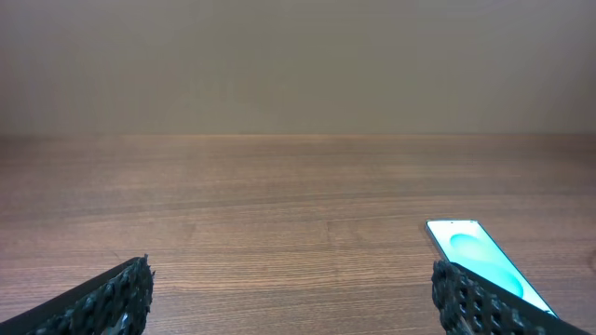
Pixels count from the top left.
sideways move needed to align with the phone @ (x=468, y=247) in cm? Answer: 19.7 to the right
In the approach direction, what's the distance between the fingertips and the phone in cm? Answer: 20.0
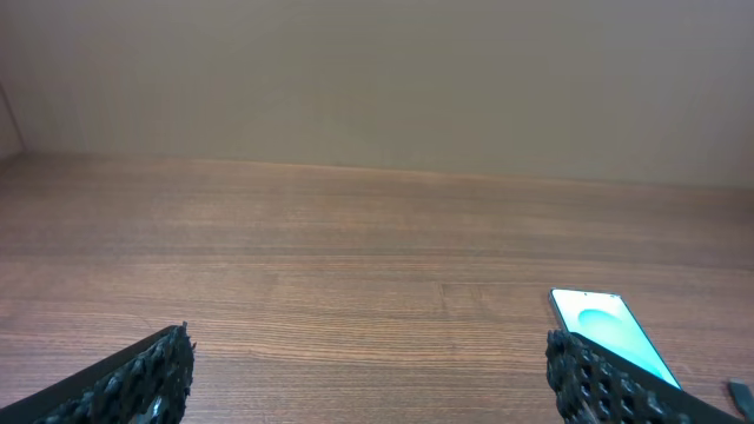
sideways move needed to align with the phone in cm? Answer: 20.1 to the right
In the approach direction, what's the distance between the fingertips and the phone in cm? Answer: 20.1
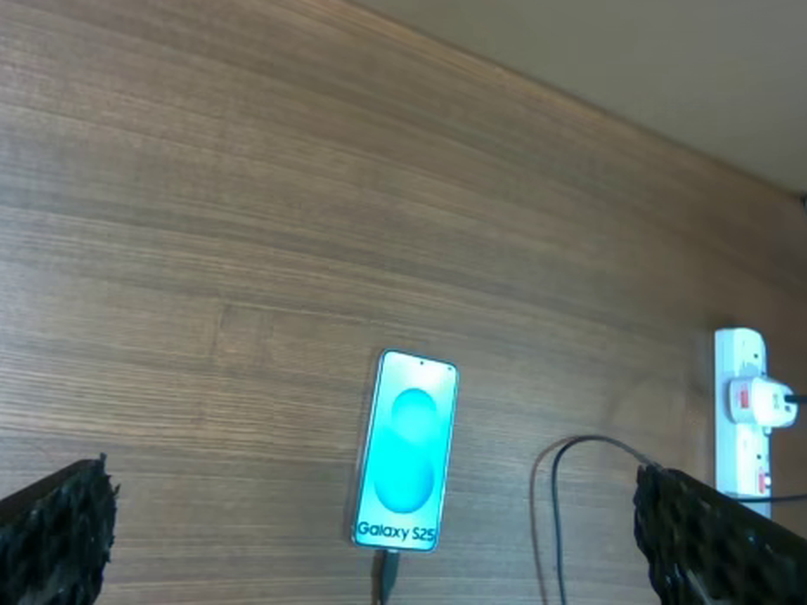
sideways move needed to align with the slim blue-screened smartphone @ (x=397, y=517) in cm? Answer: 0.9 to the right
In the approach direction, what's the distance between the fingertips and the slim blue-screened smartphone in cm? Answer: 23.4
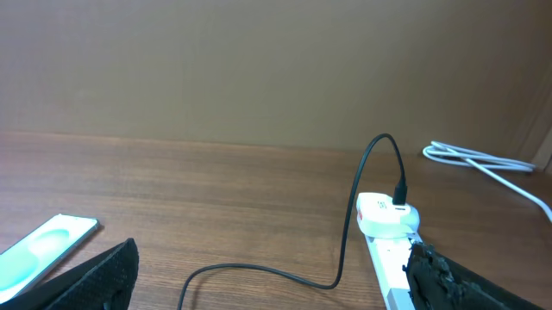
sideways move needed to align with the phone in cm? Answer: 27.2 to the left
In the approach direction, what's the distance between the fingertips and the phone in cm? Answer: 16.9
